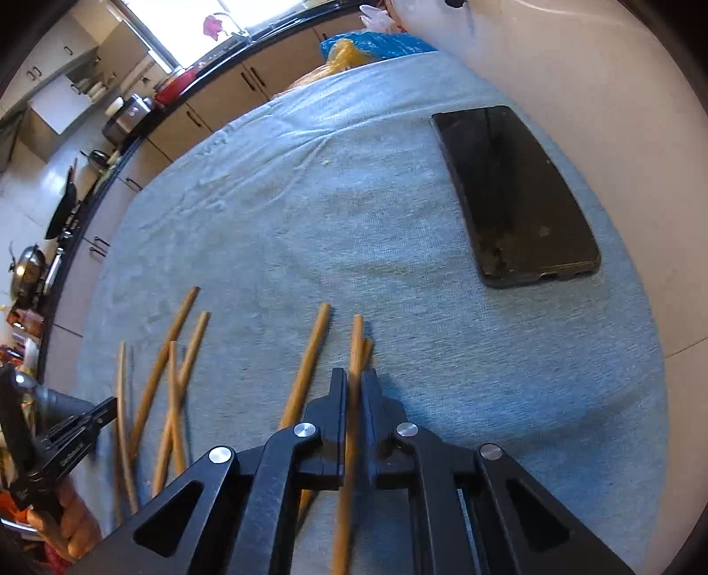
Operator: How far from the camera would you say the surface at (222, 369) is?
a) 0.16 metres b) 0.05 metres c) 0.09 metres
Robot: a
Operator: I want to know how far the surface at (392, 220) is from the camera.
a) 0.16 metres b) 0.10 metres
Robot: a
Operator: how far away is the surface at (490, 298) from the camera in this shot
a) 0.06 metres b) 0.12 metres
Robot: b
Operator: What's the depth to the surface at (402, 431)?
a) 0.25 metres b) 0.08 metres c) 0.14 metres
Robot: b
